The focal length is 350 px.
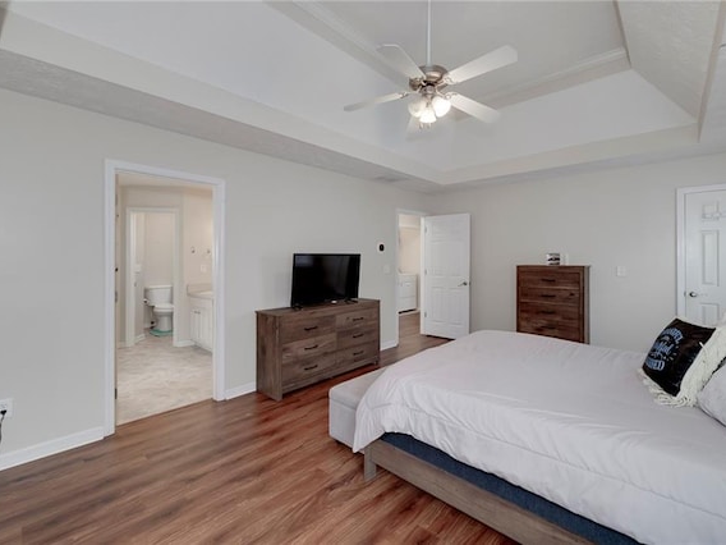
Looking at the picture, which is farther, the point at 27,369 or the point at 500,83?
the point at 500,83

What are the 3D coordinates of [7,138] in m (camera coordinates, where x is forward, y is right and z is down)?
(2.44, -2.37, -0.89)

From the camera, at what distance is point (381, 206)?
5298 millimetres

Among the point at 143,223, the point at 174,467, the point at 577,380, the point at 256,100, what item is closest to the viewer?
the point at 577,380

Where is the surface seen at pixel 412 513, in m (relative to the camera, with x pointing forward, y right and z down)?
(1.91, 0.27, 1.31)

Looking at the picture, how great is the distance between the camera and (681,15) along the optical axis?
6.64 feet

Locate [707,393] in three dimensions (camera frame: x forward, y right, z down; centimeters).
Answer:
(151, 153, 53)

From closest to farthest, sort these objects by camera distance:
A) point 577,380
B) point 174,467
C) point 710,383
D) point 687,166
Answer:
1. point 710,383
2. point 577,380
3. point 174,467
4. point 687,166

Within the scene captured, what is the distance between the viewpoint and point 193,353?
5073mm

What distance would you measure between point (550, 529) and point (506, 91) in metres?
4.30

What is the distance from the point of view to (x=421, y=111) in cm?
251

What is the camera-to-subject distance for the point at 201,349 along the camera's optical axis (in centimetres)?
526

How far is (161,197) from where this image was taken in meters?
5.64

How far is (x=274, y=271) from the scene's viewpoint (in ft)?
13.0

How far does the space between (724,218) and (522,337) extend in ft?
9.25

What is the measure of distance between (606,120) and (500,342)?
9.76 feet

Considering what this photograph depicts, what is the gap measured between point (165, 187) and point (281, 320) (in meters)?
3.55

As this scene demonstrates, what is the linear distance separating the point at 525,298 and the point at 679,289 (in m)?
1.61

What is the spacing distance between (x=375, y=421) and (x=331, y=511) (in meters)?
0.52

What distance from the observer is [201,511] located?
1.97m

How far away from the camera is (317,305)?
13.5ft

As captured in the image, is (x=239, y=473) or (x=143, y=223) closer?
(x=239, y=473)

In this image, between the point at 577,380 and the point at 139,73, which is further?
the point at 139,73
